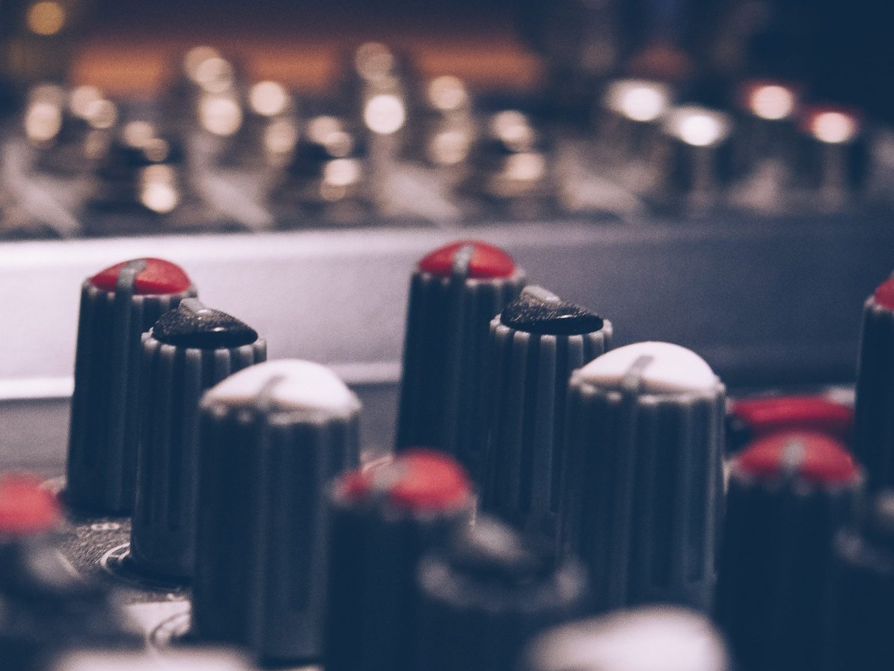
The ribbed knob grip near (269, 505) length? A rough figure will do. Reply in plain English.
I'd guess 17 mm.
